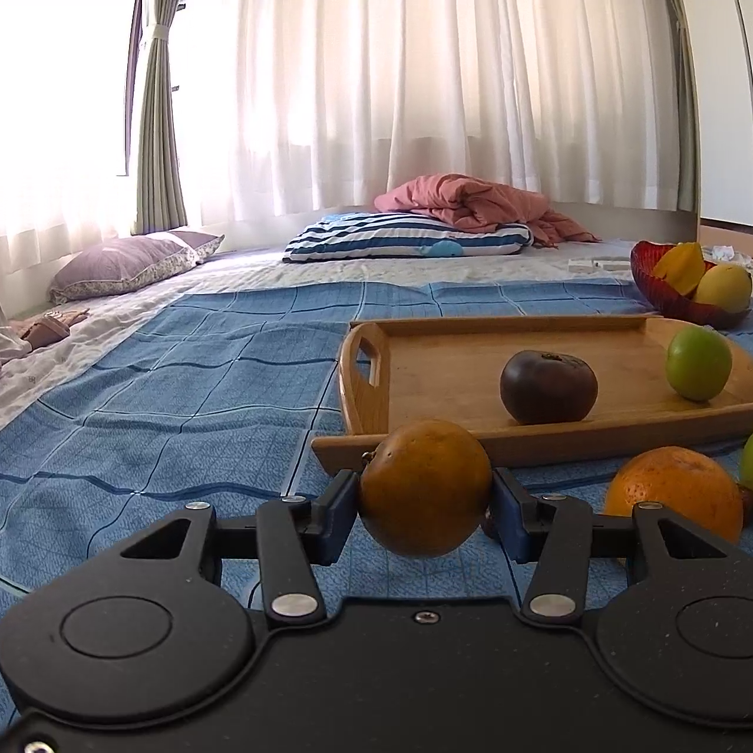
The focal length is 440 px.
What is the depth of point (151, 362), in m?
0.436
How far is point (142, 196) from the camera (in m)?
1.328
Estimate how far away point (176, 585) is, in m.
0.058
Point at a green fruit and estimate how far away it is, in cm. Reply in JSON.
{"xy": [698, 364], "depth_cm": 29.5}
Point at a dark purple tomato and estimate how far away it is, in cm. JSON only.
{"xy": [548, 386], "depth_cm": 27.0}
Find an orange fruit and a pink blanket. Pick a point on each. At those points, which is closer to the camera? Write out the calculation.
Orange fruit: at (426, 486), depth ≈ 12.6 cm
Pink blanket: at (476, 201), depth ≈ 119.6 cm
Depths: 12.6 < 119.6
Closer: orange fruit
